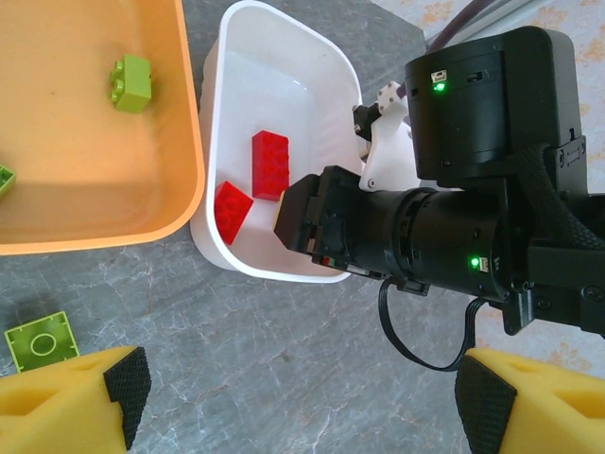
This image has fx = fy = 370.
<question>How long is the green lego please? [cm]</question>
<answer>4.3</answer>
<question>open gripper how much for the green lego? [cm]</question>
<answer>3.0</answer>
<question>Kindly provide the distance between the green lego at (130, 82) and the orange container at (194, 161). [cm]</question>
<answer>8.0</answer>
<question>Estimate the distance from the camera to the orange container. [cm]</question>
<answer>26.5</answer>
